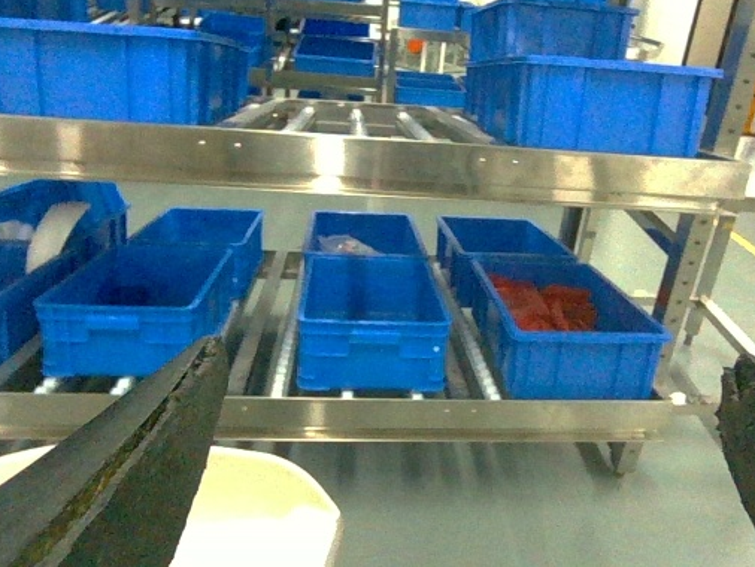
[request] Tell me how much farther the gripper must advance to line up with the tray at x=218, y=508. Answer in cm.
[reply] 8.4 cm
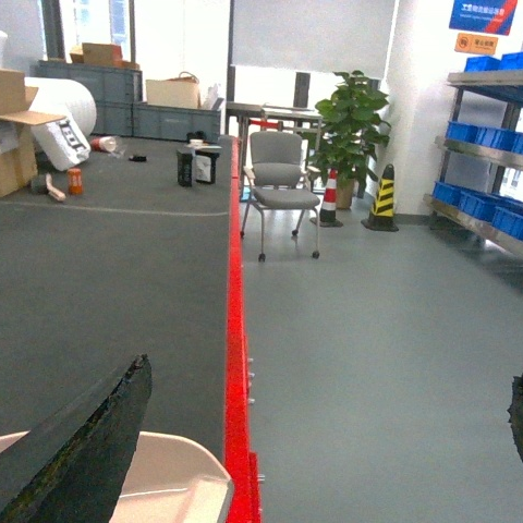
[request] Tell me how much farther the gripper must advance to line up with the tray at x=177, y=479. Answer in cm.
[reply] 9.6 cm
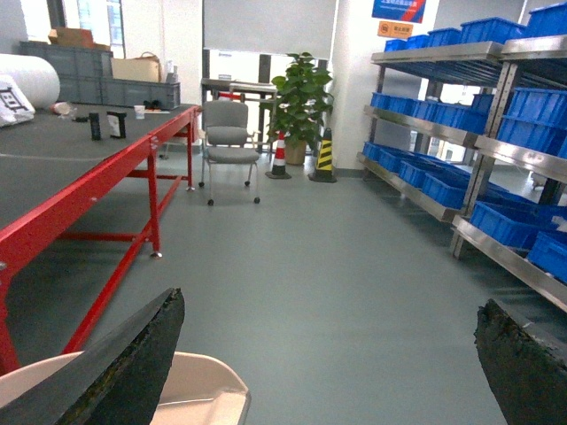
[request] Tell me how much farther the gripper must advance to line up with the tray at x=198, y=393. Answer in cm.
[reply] 8.2 cm
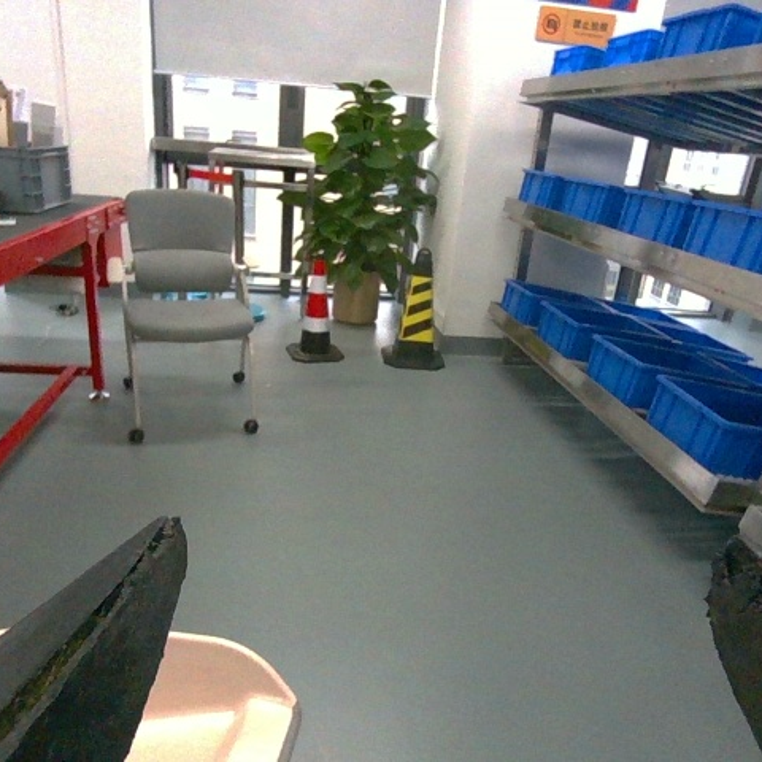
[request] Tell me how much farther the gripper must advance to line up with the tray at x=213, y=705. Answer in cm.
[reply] 8.1 cm
